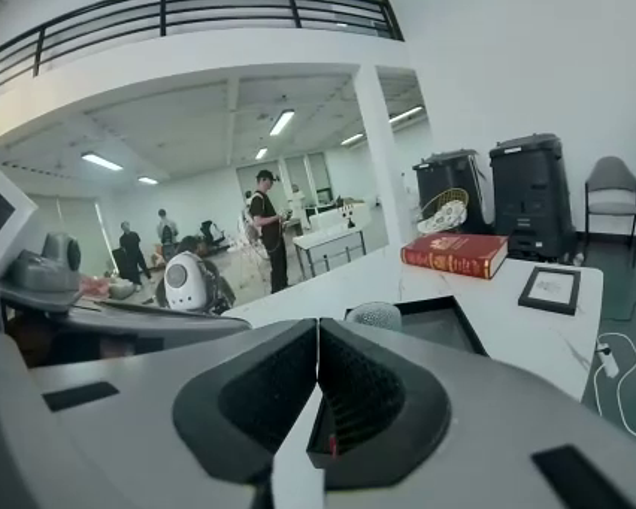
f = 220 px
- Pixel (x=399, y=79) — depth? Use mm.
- 2814 mm
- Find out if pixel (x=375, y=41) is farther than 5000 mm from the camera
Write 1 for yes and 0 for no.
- 0
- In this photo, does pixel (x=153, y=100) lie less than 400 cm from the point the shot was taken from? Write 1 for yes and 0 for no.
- 1
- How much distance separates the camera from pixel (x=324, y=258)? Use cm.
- 248 cm
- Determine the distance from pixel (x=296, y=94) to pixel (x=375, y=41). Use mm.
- 1428 mm
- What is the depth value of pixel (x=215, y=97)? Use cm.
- 229 cm
